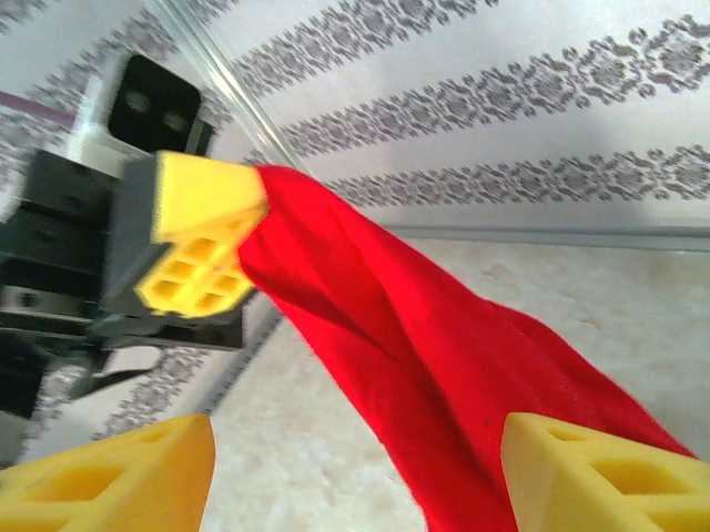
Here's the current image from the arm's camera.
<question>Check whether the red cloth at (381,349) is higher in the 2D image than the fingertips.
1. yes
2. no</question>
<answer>1</answer>
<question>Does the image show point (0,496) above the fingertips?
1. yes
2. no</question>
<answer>2</answer>
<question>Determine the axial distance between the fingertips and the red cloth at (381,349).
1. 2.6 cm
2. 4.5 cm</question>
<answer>2</answer>
